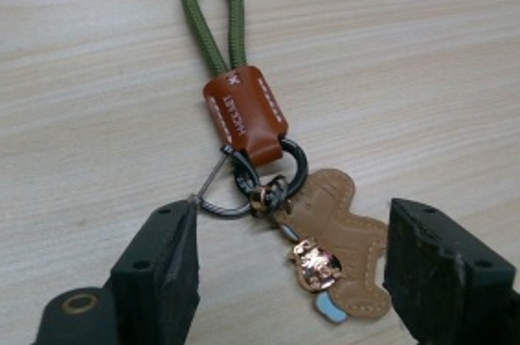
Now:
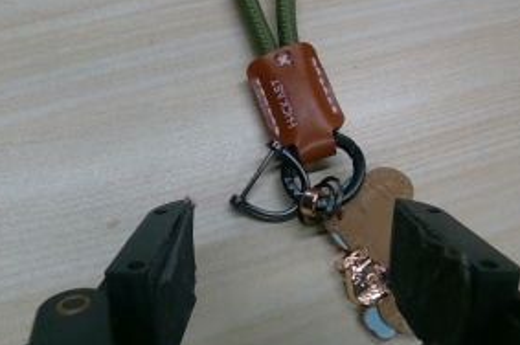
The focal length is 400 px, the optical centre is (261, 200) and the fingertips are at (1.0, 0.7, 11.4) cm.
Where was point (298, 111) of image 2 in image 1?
[247, 121]
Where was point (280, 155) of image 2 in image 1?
[233, 159]
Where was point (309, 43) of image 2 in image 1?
[256, 67]
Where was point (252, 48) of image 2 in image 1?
[209, 75]
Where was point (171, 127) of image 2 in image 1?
[136, 140]
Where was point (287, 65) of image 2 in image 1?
[237, 84]
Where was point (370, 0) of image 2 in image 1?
[311, 35]
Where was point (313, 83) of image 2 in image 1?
[260, 98]
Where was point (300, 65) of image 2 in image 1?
[248, 83]
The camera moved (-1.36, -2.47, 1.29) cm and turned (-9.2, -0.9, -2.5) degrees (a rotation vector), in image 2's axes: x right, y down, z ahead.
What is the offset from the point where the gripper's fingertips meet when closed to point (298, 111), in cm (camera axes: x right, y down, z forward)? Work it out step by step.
Match in image 1: (247, 121)
Lens distortion: small
Corrected for the turn = (247, 121) rotated by (9.2, 0.9, 2.5) degrees = (258, 51)
Disparity in y = 51 - 111 = -60 px
Pixels from centre = 51 - 200 = -149 px
Depth = (focal length * move down - pixels from centre * move ahead) / disparity = (400 * (-2.47) - (-149) * 1.29) / (-60) = (-988 - (-192.21)) / (-60) = -795.79 / (-60) = 13.3 cm
Right of the camera = (x - centre x) * depth / focal length = (298 - 261) * 13.3 / 400 = 1.2 cm
Down from the camera = (y - centre y) * depth / focal length = (111 - 200) * 13.3 / 400 = -3.0 cm
Offset = (right, down, depth) - fingertips = (1.2, -3.0, 13.3) - (1.0, 0.7, 11.4) = (0.2, -3.7, 1.9) cm
Would the fingertips close on that exact spot? no
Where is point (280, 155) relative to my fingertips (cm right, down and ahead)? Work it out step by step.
Match in image 1: (233, 159)
Lens distortion: small
Corrected for the turn = (233, 159) rotated by (9.2, 0.9, 2.5) degrees = (242, 91)
Disparity in y = 91 - 155 = -64 px
Pixels from centre = 91 - 200 = -109 px
Depth = (focal length * move down - pixels from centre * move ahead) / disparity = (400 * (-2.47) - (-109) * 1.29) / (-64) = (-988 - (-140.61)) / (-64) = -847.39 / (-64) = 13.2 cm
Right of the camera = (x - centre x) * depth / focal length = (280 - 261) * 13.2 / 400 = 0.6 cm
Down from the camera = (y - centre y) * depth / focal length = (155 - 200) * 13.2 / 400 = -1.5 cm
Offset = (right, down, depth) - fingertips = (0.6, -1.5, 13.2) - (1.0, 0.7, 11.4) = (-0.4, -2.2, 1.8) cm
Would the fingertips close on that exact spot? no
